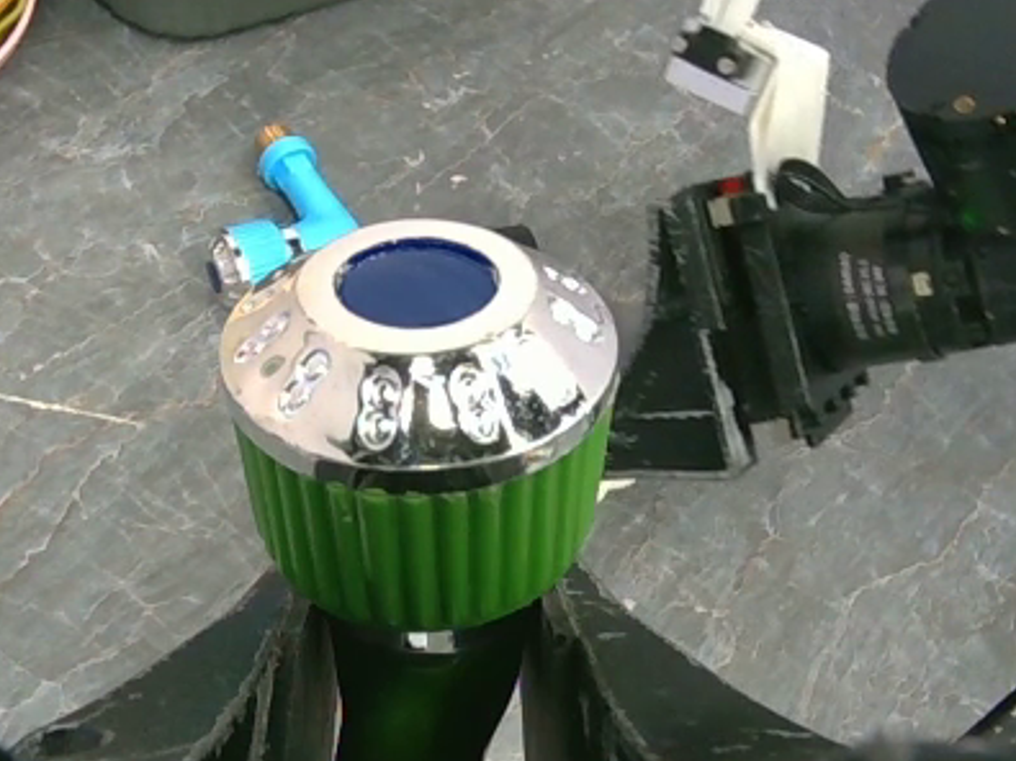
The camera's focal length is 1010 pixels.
Q1. If the blue faucet located at (255, 248) and the chrome cap located at (420, 356) traded places, would the blue faucet located at (255, 248) end up to the left or right of the chrome cap located at (420, 356)?
(a) left
(b) right
A1. b

Q2. With the camera turned upside down around its lens axis, which side of the blue faucet located at (255, 248) would the chrome cap located at (420, 356) be on, left or right?
(a) right
(b) left
A2. b

